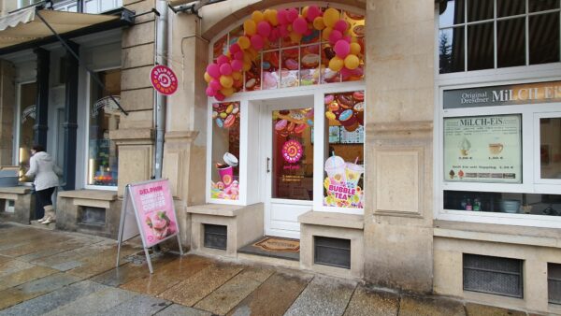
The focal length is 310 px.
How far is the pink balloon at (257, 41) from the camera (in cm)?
469.7
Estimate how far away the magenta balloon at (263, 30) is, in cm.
454.3
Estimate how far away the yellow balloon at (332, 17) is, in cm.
417.6
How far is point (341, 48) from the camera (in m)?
4.06
